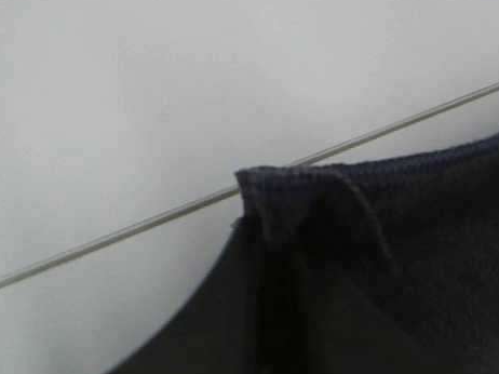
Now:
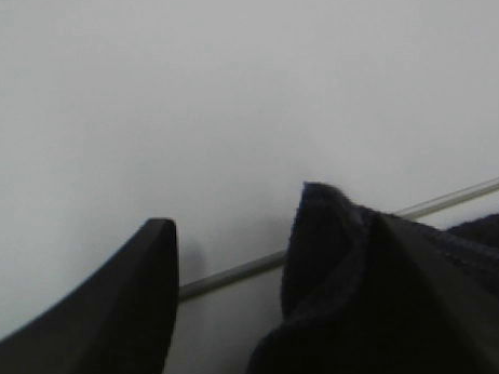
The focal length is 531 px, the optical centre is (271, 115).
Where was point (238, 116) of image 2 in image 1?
[203, 92]
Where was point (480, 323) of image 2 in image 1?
on the gripper
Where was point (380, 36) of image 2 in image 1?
[309, 24]
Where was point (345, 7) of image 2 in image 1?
[283, 0]
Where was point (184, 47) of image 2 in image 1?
[160, 40]
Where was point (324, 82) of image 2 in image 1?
[266, 63]
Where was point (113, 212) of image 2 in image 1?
[119, 166]
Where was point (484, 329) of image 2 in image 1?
on the gripper
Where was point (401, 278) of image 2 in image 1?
on the gripper
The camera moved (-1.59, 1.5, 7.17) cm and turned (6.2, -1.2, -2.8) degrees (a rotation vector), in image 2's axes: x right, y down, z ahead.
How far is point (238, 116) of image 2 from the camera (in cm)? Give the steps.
Match in image 1: (203, 92)
Lens distortion: small
Corrected for the turn = (203, 92) rotated by (-6.2, 1.2, 2.8) degrees = (214, 146)
Parallax in y = 146 − 116 = 30 px
Pixels from centre = 146 − 115 = 31 px
Depth = (focal length × move down − pixels from centre × move ahead) / parallax = (531 × 1.5 − 31 × 7.17) / 30 = (796.5 − 222.27) / 30 = 574.23 / 30 = 19.1 cm
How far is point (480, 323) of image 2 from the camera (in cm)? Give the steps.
Match in image 1: it moves with the camera, so can't triangulate
Estimated depth ≈ 7.6 cm
